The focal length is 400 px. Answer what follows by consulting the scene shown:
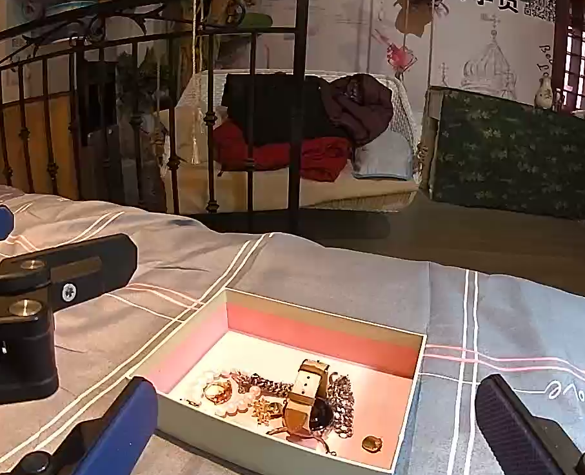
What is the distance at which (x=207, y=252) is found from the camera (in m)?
0.556

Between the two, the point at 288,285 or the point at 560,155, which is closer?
the point at 288,285

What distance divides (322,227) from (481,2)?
6.635 feet

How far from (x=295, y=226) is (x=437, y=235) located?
3.623 ft

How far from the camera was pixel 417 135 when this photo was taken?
171.4 centimetres

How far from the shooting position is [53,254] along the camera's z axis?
9.8 cm

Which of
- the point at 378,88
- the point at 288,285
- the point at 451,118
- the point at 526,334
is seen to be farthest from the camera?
the point at 451,118

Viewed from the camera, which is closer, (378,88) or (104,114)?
(104,114)

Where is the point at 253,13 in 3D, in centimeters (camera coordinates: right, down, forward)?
(-28.0, -151.7, 236.6)

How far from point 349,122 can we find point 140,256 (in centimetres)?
133.5

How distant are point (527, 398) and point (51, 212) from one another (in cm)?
82.9

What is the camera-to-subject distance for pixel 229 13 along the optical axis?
204.9 cm

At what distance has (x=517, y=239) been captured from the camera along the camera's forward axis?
6.373ft

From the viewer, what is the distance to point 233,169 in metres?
1.580

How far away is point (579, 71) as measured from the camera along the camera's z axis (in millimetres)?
2209

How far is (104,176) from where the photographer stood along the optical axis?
60.03 inches

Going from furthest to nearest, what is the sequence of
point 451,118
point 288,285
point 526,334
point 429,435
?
point 451,118
point 288,285
point 526,334
point 429,435

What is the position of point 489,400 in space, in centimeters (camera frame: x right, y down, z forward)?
(5.5, 4.5, 9.5)

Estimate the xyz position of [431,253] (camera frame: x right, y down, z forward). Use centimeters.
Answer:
(63.8, 6.9, 175.3)

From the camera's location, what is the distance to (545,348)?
350mm

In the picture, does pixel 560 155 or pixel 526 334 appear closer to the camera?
pixel 526 334

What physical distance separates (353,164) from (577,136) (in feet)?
5.696

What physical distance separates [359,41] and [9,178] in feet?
7.376
